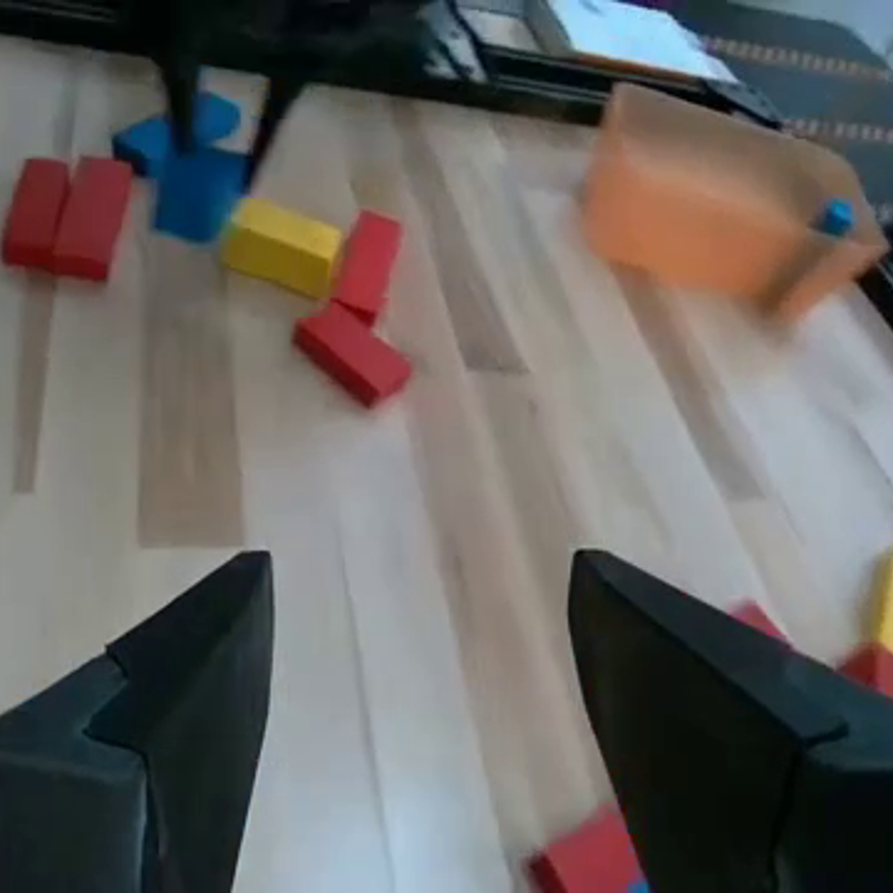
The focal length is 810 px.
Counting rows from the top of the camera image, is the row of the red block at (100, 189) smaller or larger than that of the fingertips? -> smaller
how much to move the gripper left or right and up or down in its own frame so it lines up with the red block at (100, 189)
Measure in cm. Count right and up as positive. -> [-14.7, 3.4]
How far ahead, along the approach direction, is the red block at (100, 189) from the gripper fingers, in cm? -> 37.4
